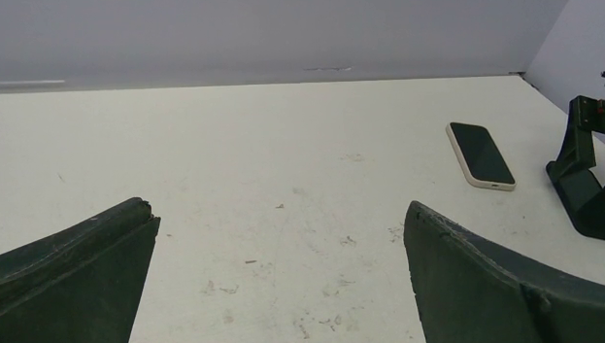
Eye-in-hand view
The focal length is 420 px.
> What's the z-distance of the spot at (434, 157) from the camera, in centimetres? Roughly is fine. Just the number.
67
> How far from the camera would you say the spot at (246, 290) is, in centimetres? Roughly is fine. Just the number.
44
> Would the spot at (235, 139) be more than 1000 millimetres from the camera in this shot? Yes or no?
no
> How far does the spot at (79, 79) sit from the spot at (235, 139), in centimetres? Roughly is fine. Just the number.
29
